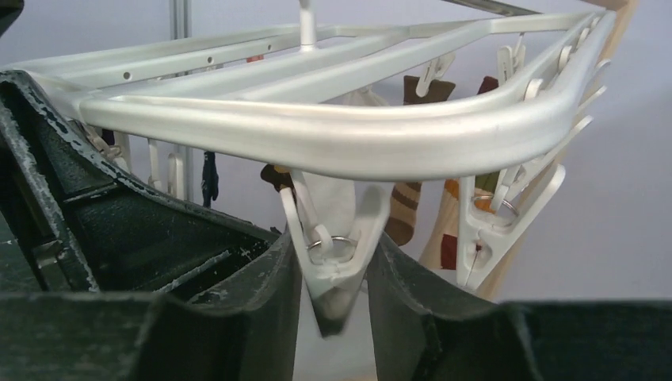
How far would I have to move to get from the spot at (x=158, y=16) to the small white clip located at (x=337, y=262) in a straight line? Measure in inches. Best guess: 30.6 in.
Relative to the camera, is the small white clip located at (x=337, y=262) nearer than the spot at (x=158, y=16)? Yep
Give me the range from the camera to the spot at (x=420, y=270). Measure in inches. Looks like 3.7 in.
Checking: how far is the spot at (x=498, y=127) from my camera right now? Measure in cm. I'd estimate 8.3 cm.
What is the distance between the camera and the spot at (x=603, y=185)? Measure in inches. Looks like 20.4 in.
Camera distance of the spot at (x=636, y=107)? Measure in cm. That's 47.6 cm.
